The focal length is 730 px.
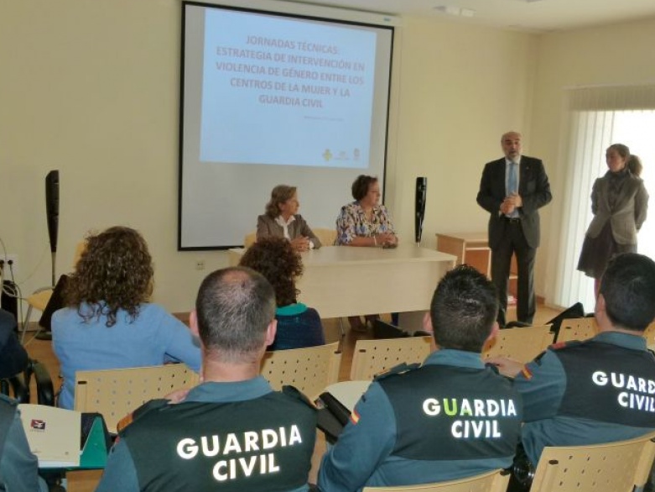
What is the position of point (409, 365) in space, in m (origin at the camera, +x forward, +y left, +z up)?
(2.01, -0.22, -0.33)

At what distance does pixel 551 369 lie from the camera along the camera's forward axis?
7.23ft

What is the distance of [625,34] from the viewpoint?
23.7 feet

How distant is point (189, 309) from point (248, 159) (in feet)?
4.87

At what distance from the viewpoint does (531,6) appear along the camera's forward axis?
659cm

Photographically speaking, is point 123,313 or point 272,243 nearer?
point 123,313

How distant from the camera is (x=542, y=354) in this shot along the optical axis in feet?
7.49

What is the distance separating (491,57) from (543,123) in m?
0.93

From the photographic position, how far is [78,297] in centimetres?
265

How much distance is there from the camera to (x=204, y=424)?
1.56m

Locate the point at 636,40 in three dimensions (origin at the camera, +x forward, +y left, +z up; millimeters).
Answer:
(7097, -2954, 1957)

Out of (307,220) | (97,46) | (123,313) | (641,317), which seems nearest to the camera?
(641,317)

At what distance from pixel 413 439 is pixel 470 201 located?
6548mm

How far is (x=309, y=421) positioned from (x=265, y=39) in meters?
5.46

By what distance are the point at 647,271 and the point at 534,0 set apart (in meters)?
4.65

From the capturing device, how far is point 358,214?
5851 millimetres

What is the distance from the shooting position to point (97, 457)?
1.85 metres

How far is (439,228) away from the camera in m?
8.02

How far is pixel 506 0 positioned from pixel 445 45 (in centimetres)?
134

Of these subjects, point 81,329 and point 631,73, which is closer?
point 81,329

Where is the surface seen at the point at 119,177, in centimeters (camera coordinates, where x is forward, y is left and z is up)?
(636, 181, 59)

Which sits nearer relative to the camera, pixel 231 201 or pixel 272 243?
pixel 272 243

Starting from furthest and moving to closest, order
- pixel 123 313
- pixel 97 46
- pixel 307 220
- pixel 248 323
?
1. pixel 307 220
2. pixel 97 46
3. pixel 123 313
4. pixel 248 323
